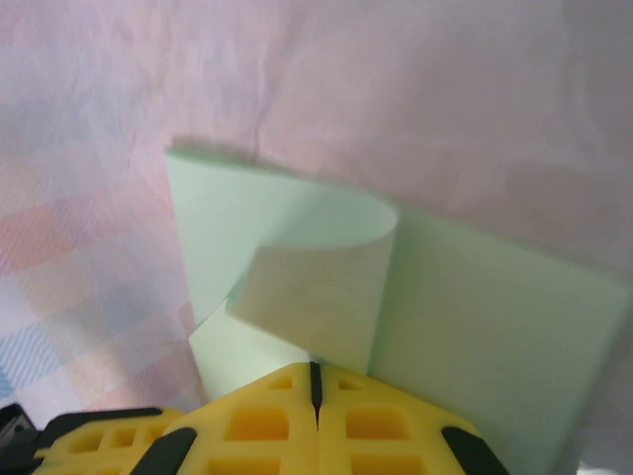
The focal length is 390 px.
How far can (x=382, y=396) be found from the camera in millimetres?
73

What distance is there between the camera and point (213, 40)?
0.076 metres

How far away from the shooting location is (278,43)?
6.7cm

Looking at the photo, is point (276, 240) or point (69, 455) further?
point (69, 455)

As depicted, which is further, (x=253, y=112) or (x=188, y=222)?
(x=188, y=222)

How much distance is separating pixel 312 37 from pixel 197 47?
3.0 centimetres

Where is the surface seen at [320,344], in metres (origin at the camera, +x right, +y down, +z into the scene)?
(0.002, 0.024, 0.087)

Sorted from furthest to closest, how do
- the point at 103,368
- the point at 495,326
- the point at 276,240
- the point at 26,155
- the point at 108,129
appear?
the point at 103,368, the point at 26,155, the point at 108,129, the point at 276,240, the point at 495,326

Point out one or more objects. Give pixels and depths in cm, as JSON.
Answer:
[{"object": "sheet", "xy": [495, 317], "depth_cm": 6.1}]

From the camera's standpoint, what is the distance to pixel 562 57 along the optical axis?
0.044 metres

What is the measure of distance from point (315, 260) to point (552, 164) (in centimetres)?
4.5

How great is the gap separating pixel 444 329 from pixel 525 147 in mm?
33

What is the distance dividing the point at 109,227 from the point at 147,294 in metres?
0.028

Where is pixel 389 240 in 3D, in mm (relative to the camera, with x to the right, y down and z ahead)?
(13, 0, 67)

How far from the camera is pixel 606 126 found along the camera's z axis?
44mm

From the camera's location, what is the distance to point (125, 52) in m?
0.096

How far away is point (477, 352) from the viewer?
0.065 meters

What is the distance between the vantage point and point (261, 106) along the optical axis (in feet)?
0.246
